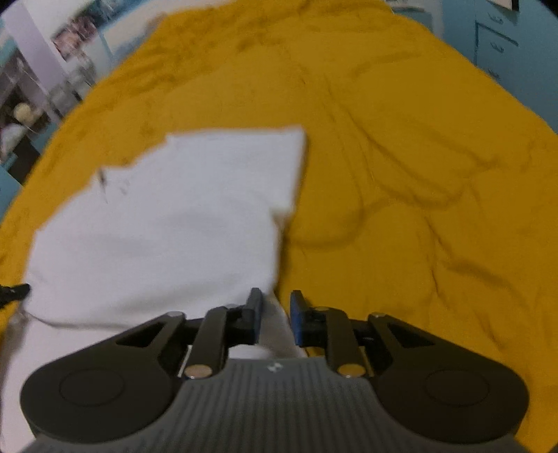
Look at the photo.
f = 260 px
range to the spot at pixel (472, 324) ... 113 mm
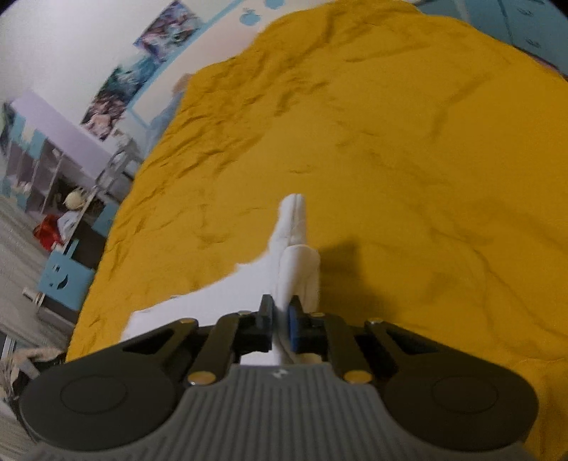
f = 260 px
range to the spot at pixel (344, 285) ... 220 mm
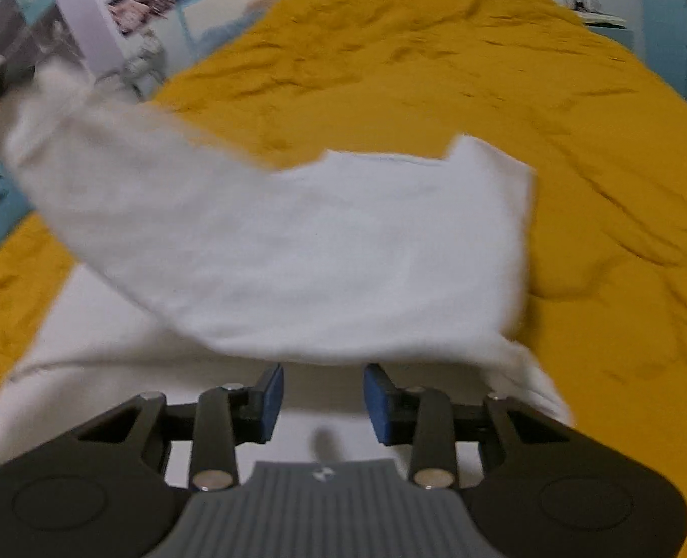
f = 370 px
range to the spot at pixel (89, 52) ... 1428 mm
